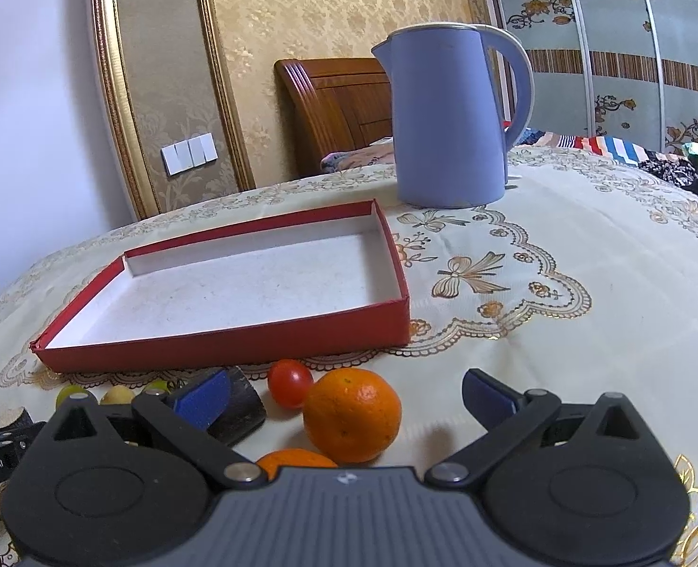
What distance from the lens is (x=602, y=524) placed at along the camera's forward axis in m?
0.03

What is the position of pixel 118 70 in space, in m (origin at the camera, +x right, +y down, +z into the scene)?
(-0.642, -0.595, 0.691)

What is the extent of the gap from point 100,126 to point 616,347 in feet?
3.95

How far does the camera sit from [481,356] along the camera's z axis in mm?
191

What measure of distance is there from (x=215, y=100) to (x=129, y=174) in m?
0.36

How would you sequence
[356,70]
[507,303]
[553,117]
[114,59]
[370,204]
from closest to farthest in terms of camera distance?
[507,303]
[370,204]
[114,59]
[356,70]
[553,117]

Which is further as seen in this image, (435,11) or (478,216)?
(435,11)

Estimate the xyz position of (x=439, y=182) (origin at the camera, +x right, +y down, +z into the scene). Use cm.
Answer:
(10.8, -12.1, 40.1)

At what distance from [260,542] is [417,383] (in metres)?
0.15

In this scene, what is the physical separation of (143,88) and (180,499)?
1103mm

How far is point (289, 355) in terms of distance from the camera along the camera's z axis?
212 mm

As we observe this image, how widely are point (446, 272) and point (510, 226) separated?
0.367 feet

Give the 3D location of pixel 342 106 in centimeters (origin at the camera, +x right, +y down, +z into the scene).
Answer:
(-2.5, -69.5, 126.8)

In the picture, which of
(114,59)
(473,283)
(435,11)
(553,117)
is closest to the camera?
(473,283)

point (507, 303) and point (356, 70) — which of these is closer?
point (507, 303)

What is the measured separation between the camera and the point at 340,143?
125.1 cm

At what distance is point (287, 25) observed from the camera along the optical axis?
1.09 meters

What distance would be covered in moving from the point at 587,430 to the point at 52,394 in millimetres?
347

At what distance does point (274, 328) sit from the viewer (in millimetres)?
197

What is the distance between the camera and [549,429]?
0.08 m

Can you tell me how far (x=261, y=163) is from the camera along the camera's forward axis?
117.8cm

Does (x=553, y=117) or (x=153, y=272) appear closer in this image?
(x=153, y=272)

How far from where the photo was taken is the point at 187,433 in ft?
0.22
